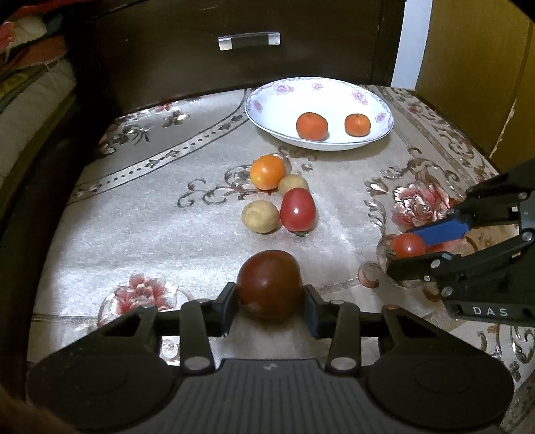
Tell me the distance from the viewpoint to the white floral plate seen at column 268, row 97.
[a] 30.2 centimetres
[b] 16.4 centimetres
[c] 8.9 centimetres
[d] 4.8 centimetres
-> [a] 30.2 centimetres
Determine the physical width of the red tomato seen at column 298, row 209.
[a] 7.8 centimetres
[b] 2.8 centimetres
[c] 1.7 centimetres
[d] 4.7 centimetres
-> [b] 2.8 centimetres
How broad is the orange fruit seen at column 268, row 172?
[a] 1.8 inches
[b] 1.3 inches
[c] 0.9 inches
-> [b] 1.3 inches
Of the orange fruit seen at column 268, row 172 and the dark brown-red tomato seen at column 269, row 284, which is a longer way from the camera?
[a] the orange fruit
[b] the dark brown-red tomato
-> [a] the orange fruit
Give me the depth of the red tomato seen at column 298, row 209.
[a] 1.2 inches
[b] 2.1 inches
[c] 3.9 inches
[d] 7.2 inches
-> [d] 7.2 inches
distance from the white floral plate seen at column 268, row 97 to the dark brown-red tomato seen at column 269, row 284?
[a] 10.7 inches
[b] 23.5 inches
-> [a] 10.7 inches
